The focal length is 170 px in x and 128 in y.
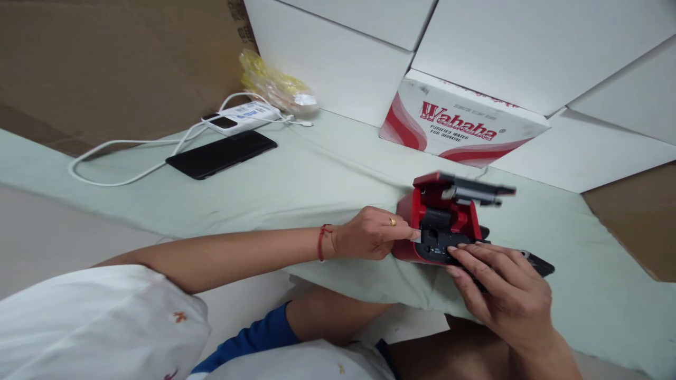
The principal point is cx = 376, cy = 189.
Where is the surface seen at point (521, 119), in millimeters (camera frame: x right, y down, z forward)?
(299, -192, 345)

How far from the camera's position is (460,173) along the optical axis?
0.48 metres

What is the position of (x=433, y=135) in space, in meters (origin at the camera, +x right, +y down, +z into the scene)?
(0.146, -0.185, 0.430)

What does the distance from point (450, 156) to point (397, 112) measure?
223 mm

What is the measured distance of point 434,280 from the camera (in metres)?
0.28

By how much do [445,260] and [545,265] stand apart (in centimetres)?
27.1

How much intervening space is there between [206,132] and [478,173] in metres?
0.68

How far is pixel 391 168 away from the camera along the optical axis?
0.42 meters

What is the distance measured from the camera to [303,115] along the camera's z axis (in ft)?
1.44

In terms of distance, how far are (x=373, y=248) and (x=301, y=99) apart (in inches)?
17.07

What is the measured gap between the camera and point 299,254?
0.21 m

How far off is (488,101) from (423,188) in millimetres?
294

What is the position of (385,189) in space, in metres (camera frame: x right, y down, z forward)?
(0.018, -0.004, 0.362)

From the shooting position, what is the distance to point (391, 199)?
1.159 ft

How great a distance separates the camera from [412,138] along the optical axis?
1.489 ft

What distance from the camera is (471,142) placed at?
42.2cm

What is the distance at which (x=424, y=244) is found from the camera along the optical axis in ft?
0.73
